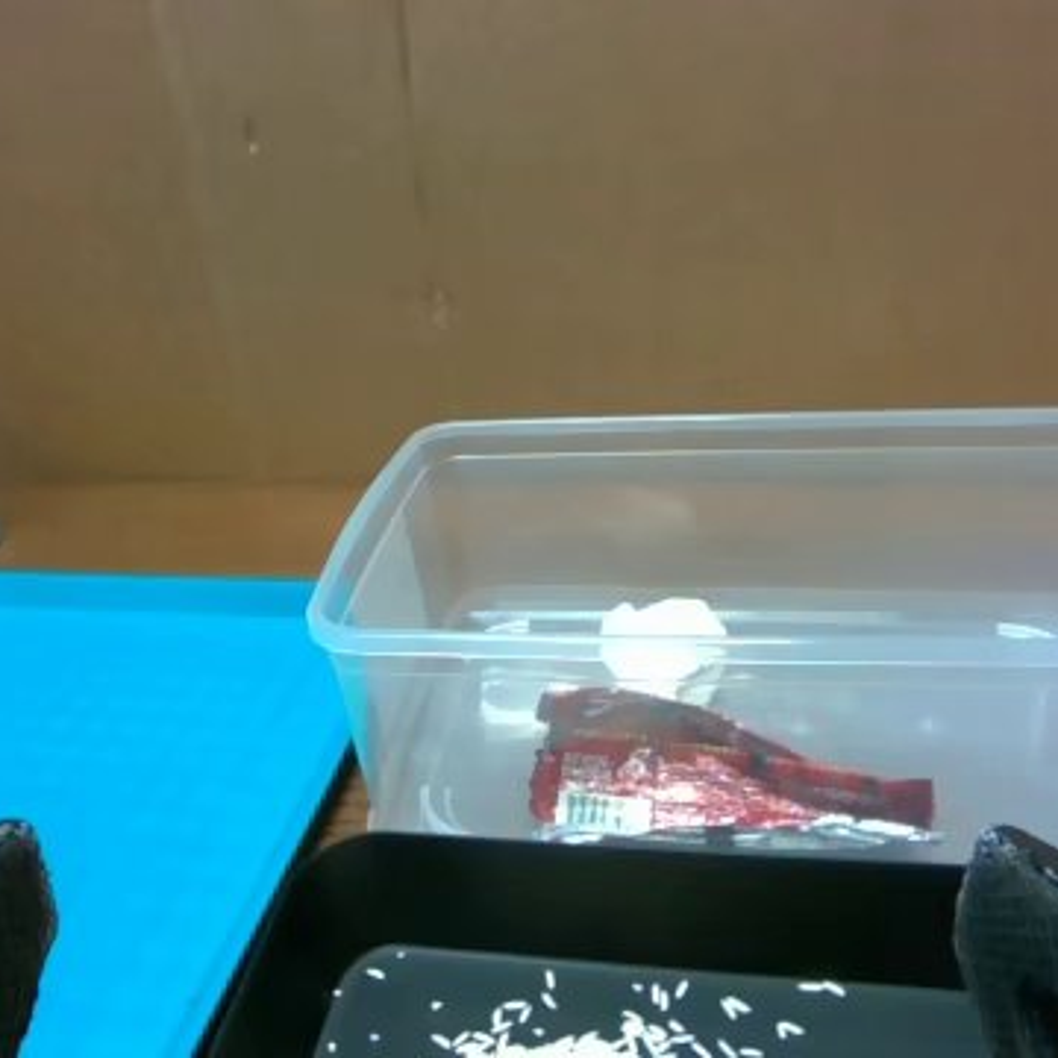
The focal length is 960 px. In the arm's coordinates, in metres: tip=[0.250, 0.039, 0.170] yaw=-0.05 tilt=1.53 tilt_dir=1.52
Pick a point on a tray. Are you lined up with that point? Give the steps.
Tray: pixel (107, 706)
Spot straight below the gripper: below the picture
Offset right in the picture ≈ -0.198 m
Offset up in the picture ≈ 0.285 m
Picture right, in the arm's axes = (cos(yaw), sin(yaw)) = (cos(-0.05), sin(-0.05)) = (0.999, -0.050)
Picture up, in the arm's axes = (-sin(yaw), cos(yaw)) = (0.050, 0.999)
Move = offset right × picture right + offset up × picture up = -0.198 × (0.999, -0.050) + 0.285 × (0.050, 0.999) = (-0.184, 0.295) m
New position = tip + move = (0.250, 0.039) + (-0.184, 0.295) = (0.066, 0.334) m
Length of the move = √((-0.184)² + 0.295²) = 0.348 m
Lined up (within 0.02 m)? 0.348 ≥ 0.02, so no
